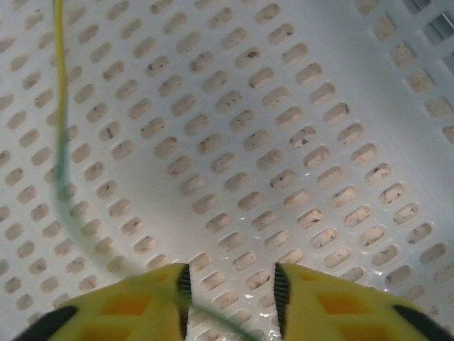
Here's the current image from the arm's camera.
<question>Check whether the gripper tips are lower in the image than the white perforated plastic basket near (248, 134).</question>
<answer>yes</answer>
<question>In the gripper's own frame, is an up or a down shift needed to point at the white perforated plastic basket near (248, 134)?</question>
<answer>up</answer>
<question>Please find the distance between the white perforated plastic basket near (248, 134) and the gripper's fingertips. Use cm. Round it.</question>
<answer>roughly 5 centimeters</answer>
